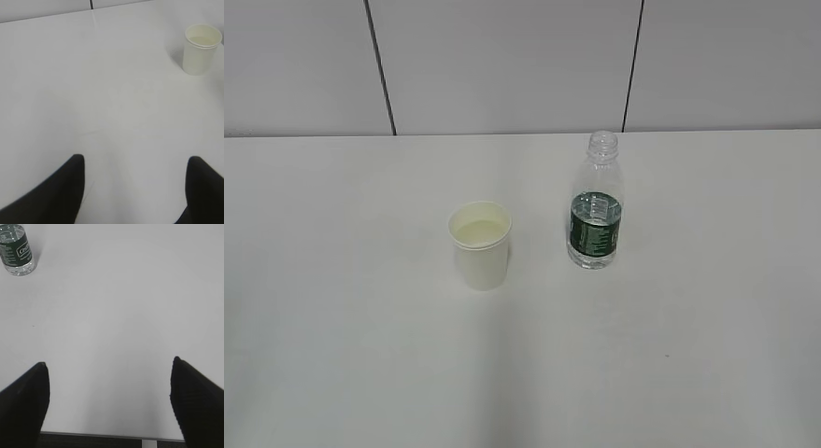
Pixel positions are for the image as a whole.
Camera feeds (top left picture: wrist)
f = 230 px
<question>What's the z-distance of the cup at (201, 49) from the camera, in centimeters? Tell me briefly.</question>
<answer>43 centimeters, roughly.</answer>
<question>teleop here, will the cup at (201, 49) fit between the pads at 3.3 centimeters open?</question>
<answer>no</answer>
